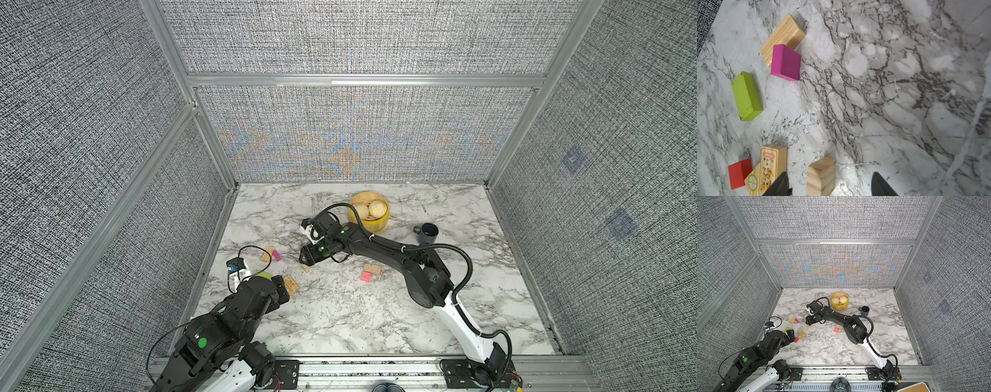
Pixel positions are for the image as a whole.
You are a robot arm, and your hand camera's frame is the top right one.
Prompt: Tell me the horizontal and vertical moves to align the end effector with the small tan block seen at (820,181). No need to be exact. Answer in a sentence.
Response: Lining up the fingers on the small tan block seen at (820,181) means moving them 7 millimetres to the left and 15 millimetres down.

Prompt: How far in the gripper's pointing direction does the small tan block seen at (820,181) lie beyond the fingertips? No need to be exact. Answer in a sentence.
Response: The gripper's remaining advance to be level with the small tan block seen at (820,181) is 10 millimetres.

